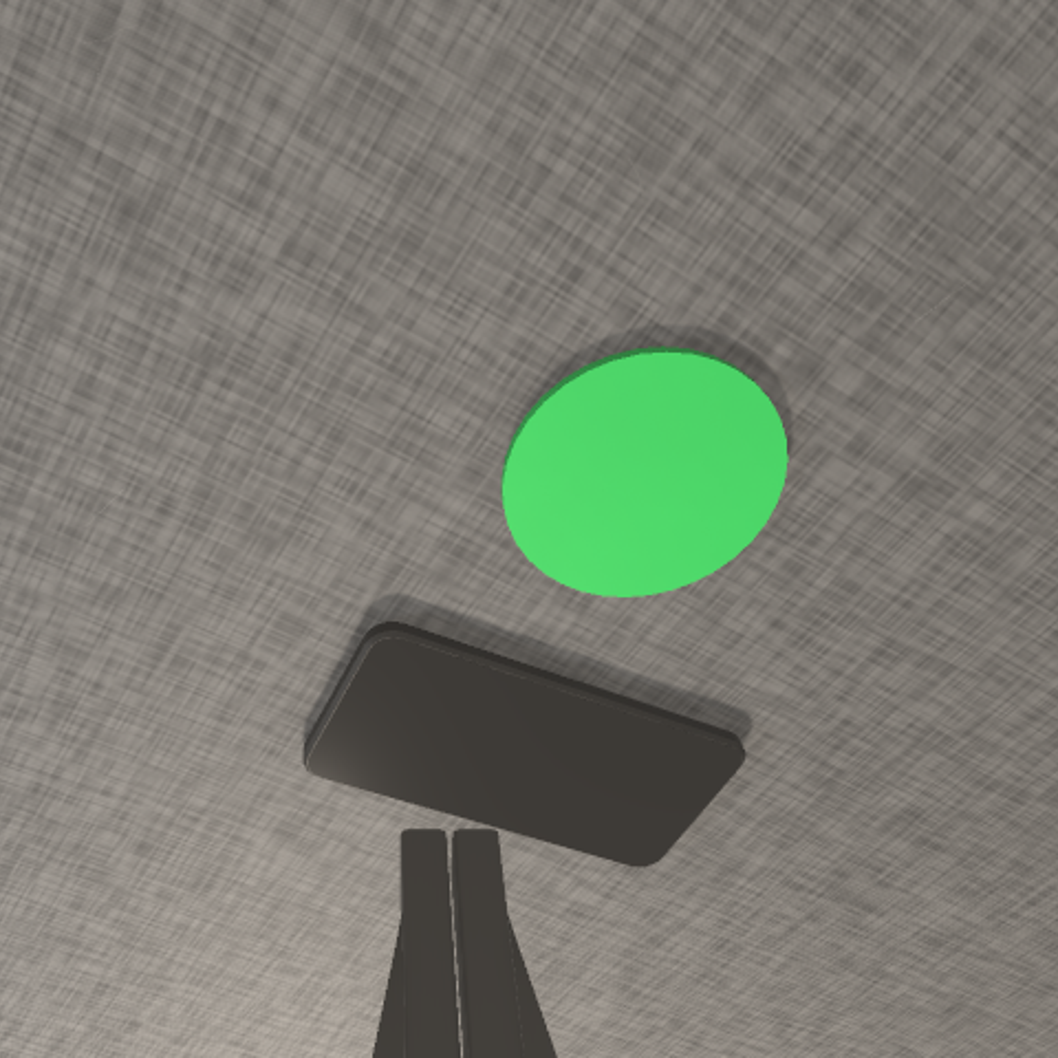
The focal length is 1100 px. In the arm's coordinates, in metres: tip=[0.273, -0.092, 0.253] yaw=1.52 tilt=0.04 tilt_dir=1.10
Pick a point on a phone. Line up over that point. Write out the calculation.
Phone: at (516, 748)
Spot straight below the gripper: (391, 308)
Offset right in the image ≈ 0.047 m
Offset up in the image ≈ -0.171 m
Image right, in the arm's axes = (cos(yaw), sin(yaw)) = (cos(1.52), sin(1.52)) = (0.051, 0.999)
Image up, in the arm's axes = (-sin(yaw), cos(yaw)) = (-0.999, 0.051)
Move = offset right × image right + offset up × image up = 0.047 × (0.051, 0.999) + (-0.171) × (-0.999, 0.051) = (0.173, 0.038) m
New position = tip + move = (0.273, -0.092) + (0.173, 0.038) = (0.446, -0.054) m
Distance to move = √(0.173² + 0.038²) = 0.177 m
Already lined up (within 0.02 m)? 0.177 ≥ 0.02, so no
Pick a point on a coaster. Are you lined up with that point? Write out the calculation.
Coaster: at (644, 472)
Spot straight below the gripper: (391, 308)
Offset right in the image ≈ 0.080 m
Offset up in the image ≈ -0.055 m
Image right, in the arm's axes = (cos(yaw), sin(yaw)) = (cos(1.52), sin(1.52)) = (0.051, 0.999)
Image up, in the arm's axes = (-sin(yaw), cos(yaw)) = (-0.999, 0.051)
Move = offset right × image right + offset up × image up = 0.080 × (0.051, 0.999) + (-0.055) × (-0.999, 0.051) = (0.059, 0.077) m
New position = tip + move = (0.273, -0.092) + (0.059, 0.077) = (0.332, -0.015) m
Distance to move = √(0.059² + 0.077²) = 0.097 m
Lined up (within 0.02 m)? 0.097 ≥ 0.02, so no
